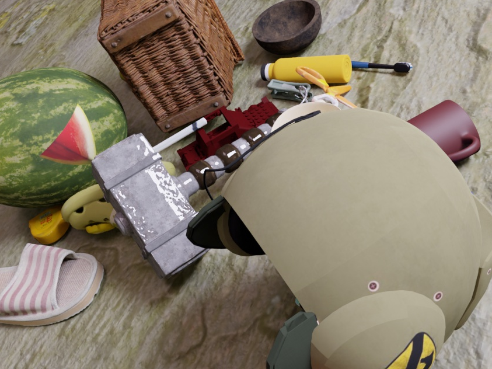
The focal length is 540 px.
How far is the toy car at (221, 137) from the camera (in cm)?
81.1
